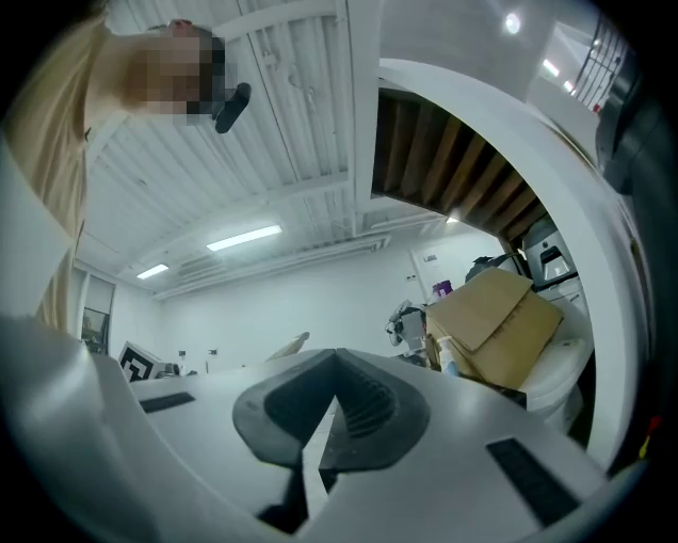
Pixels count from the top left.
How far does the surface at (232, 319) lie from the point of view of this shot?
311 centimetres
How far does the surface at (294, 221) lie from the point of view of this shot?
260 centimetres
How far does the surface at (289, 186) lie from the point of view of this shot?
188 centimetres
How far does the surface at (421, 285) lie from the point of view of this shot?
302 centimetres
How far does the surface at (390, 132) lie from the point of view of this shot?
136 centimetres
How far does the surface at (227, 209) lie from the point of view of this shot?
190 centimetres
